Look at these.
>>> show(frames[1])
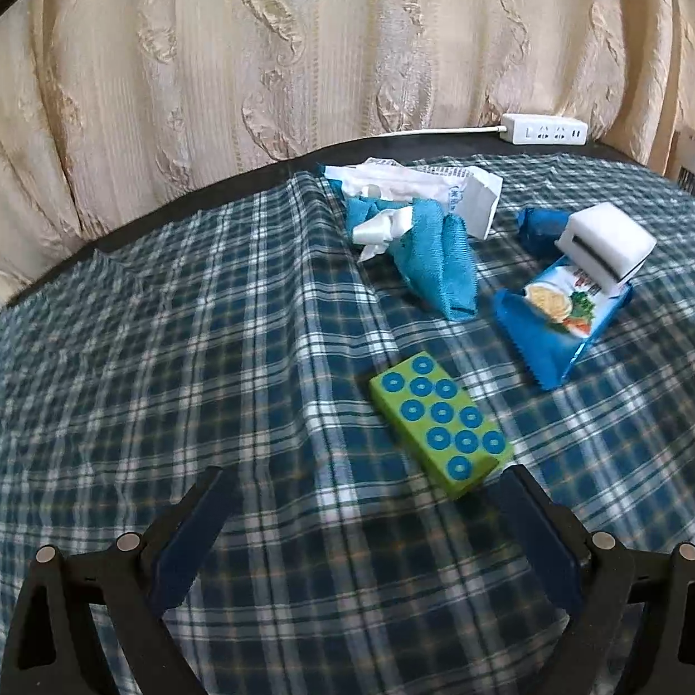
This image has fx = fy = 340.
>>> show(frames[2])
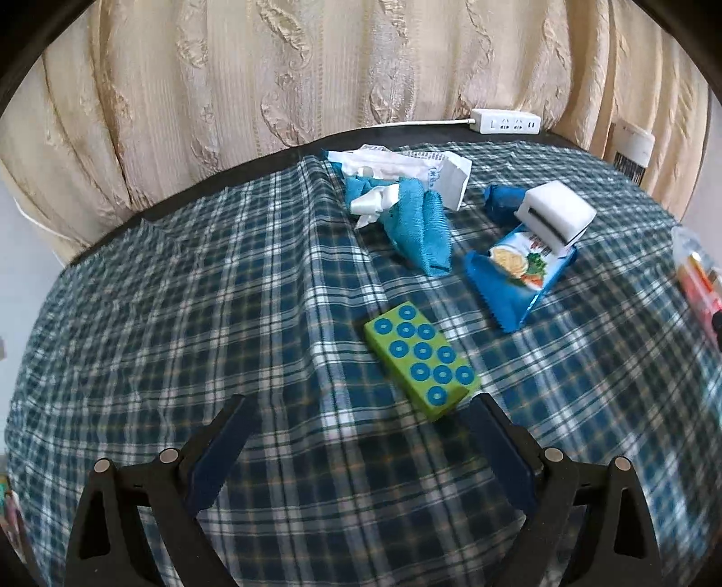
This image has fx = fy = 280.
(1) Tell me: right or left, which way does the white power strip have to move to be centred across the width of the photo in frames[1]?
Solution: left
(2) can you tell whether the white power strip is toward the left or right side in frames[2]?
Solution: right
